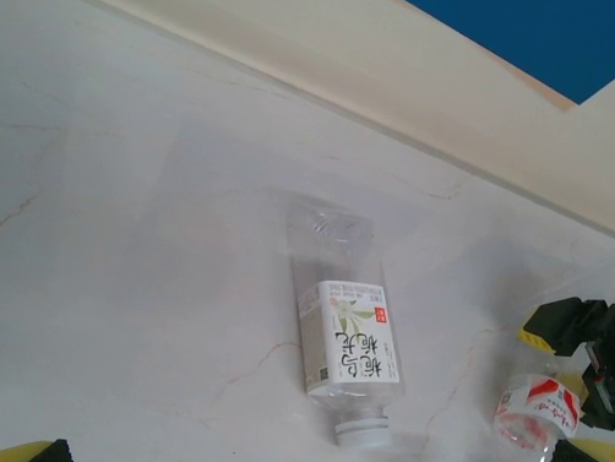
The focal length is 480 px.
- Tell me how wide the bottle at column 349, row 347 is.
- 7.2 cm.
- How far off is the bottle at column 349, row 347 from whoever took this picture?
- 35.8 cm.
